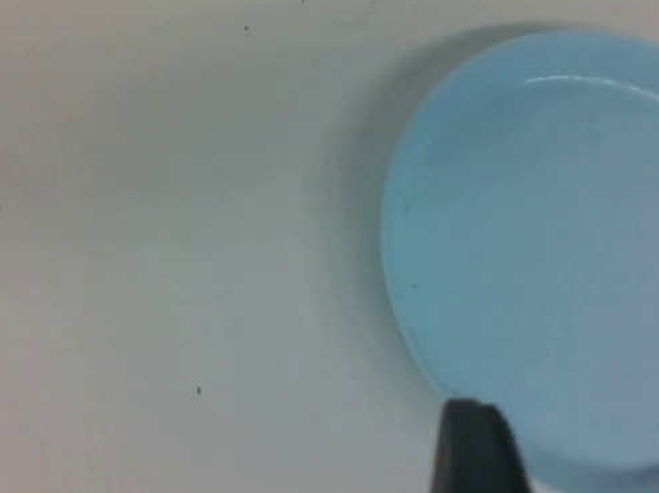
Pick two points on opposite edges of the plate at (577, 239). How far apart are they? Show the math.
Actual size ≈ 18.2 cm
Edge pixels: (565, 31), (565, 490)
Size in pixels = 490 - 31 = 459 px
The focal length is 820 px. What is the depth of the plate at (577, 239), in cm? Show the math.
Distance = focal length × actual size / size in pixels = 820 × 18.2 / 459 = 32.5 cm
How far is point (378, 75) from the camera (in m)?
0.33
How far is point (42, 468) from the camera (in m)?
0.26
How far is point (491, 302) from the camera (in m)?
0.30
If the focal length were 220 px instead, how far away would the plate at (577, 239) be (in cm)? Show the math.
Distance = focal length × actual size / size in pixels = 220 × 18.2 / 459 = 8.7 cm
